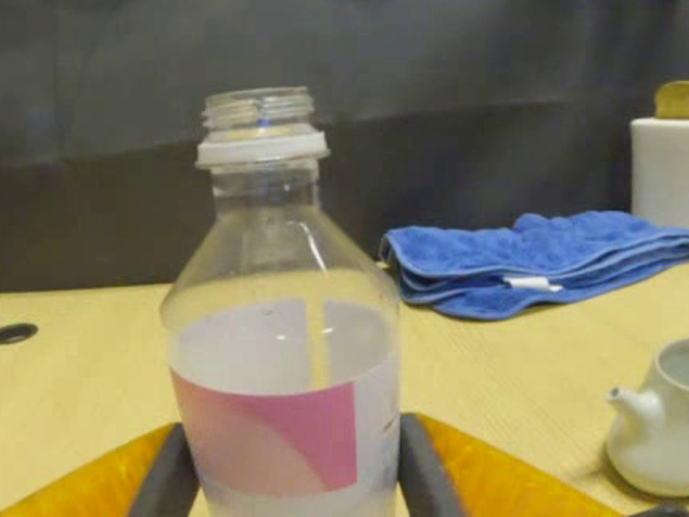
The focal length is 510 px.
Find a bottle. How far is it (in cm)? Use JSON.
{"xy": [284, 305], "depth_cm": 10.3}
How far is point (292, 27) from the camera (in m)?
0.53
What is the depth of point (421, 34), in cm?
53.2
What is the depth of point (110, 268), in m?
0.58
